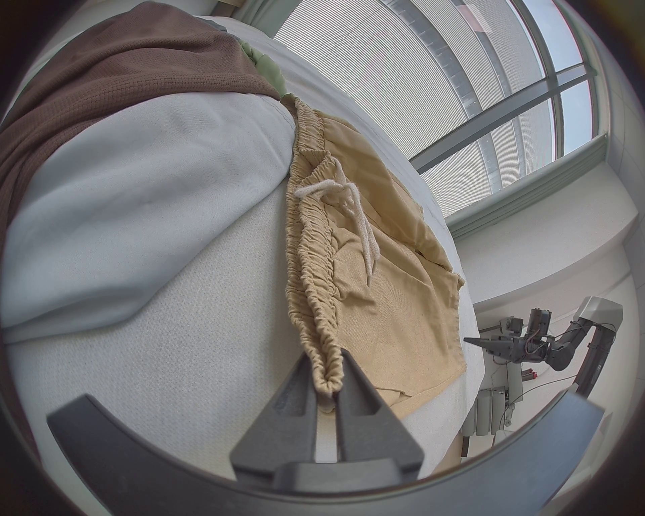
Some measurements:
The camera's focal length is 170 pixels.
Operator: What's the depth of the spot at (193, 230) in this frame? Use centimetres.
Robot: About 7.6 cm from the camera.
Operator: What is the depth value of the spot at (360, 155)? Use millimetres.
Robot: It's roughly 172 mm from the lens.
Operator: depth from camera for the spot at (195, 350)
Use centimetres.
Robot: About 6.5 cm.
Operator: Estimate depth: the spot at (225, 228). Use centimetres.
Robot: That's 9.7 cm.
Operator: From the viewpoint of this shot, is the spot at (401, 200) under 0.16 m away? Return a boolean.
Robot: false
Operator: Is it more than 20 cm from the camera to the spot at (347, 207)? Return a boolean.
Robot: false
